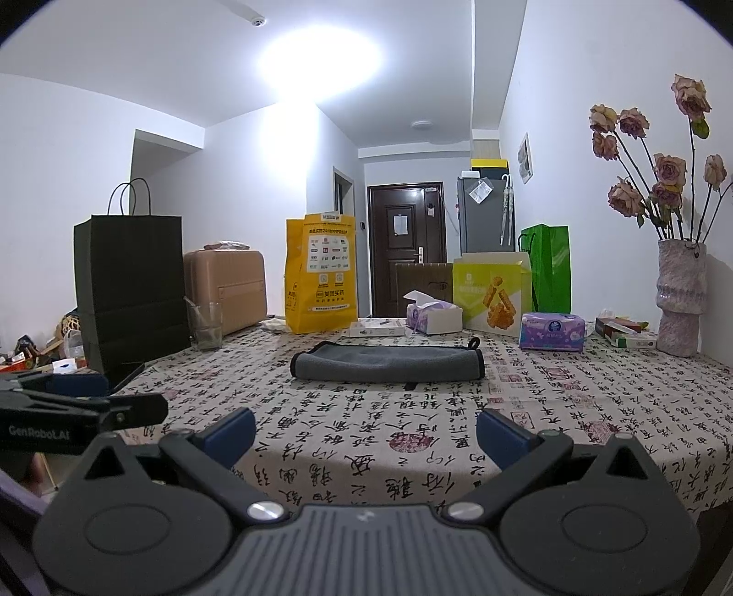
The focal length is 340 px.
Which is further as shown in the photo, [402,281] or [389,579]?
[402,281]

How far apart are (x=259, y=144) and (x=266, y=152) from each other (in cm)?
15.1

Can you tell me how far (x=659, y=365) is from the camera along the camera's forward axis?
18.23 inches

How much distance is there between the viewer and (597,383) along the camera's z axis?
1.402 ft

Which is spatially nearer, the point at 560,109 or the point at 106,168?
the point at 560,109

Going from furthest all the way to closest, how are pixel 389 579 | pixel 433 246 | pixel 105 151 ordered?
pixel 433 246
pixel 105 151
pixel 389 579

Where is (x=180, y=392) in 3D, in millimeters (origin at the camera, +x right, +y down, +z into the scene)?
(-294, 97, 468)

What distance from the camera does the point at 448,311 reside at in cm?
80.9

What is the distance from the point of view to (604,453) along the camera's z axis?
0.066 metres

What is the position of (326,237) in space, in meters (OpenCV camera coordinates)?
(-0.105, -0.235, 0.834)

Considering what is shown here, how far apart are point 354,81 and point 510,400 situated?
3.419 metres

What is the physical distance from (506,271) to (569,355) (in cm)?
25.9

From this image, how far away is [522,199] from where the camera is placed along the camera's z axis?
8.794ft

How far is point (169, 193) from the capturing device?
11.238 feet

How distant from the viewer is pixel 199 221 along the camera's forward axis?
3.388m

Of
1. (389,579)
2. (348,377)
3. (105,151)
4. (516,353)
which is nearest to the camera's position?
(389,579)

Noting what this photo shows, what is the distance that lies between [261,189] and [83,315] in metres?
3.007

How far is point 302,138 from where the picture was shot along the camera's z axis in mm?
3007

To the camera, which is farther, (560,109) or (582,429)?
(560,109)

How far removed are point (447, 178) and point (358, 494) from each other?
529.2 centimetres

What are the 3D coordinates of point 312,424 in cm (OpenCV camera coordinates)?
(-6.3, 10.7, 37.2)

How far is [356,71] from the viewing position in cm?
249.3

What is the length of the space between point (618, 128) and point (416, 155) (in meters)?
4.521
